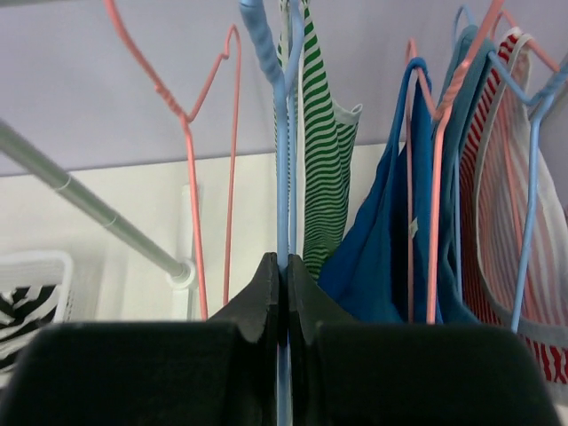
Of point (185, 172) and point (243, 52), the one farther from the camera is point (185, 172).
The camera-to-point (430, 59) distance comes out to 0.527m.
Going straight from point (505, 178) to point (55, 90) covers 0.665m.
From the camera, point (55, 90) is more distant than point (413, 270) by 0.296m.
